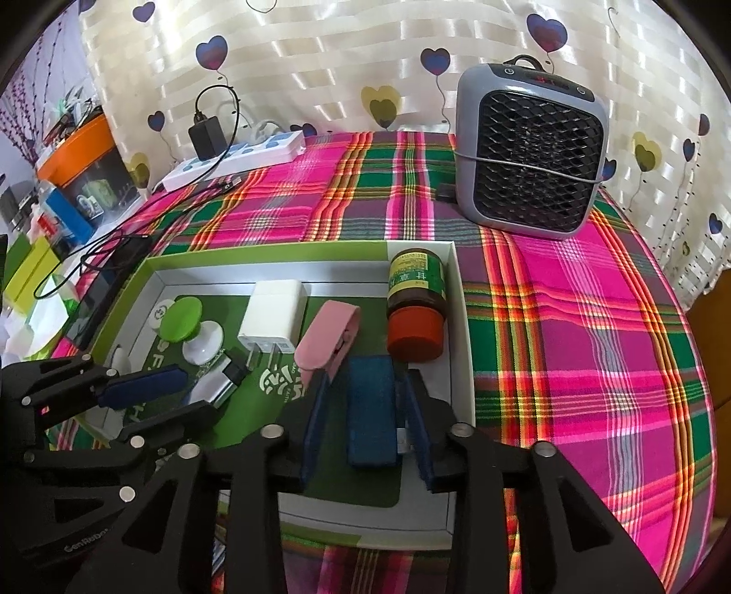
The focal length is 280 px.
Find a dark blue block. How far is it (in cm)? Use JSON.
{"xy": [371, 411], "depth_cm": 11.5}
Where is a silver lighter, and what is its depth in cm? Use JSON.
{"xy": [219, 382], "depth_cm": 13.6}
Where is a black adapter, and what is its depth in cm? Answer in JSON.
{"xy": [208, 139], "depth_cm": 32.4}
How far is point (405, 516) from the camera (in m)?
0.10
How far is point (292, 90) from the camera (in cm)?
33.3
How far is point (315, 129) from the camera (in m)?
0.39
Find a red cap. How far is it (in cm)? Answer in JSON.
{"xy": [415, 334], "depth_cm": 12.3}
